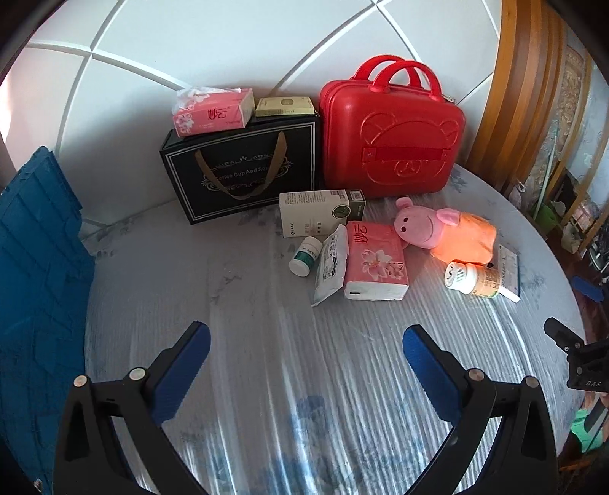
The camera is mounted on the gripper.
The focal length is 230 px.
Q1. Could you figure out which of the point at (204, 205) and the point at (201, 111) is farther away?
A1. point at (204, 205)

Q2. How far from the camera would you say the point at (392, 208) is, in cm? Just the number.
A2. 46.0

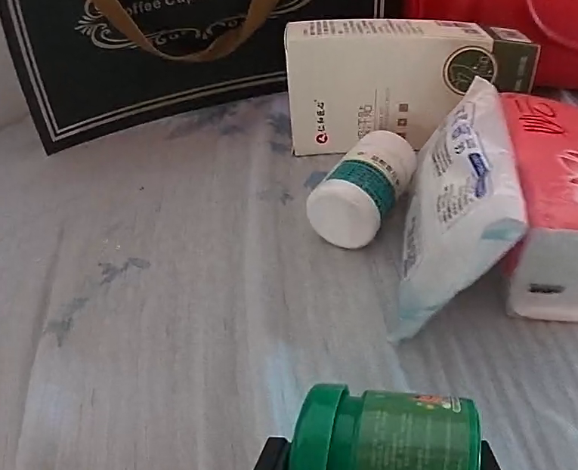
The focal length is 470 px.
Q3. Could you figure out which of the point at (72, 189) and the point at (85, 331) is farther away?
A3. point at (72, 189)

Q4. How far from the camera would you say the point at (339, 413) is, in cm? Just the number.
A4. 10.1

